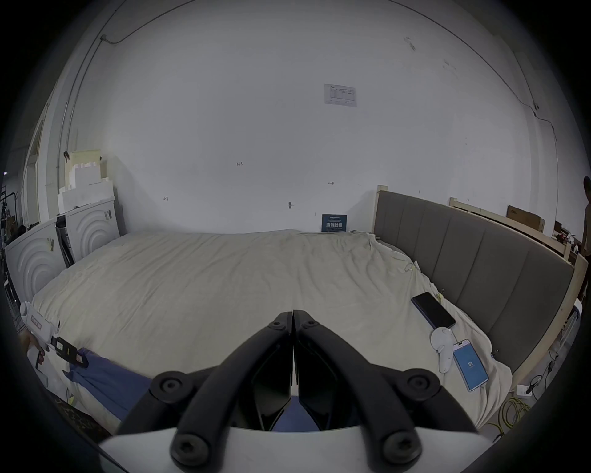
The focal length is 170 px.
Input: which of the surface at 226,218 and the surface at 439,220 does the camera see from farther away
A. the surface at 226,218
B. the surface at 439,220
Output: A
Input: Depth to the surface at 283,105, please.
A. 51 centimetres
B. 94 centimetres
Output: B
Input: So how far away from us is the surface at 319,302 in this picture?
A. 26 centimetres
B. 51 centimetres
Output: B
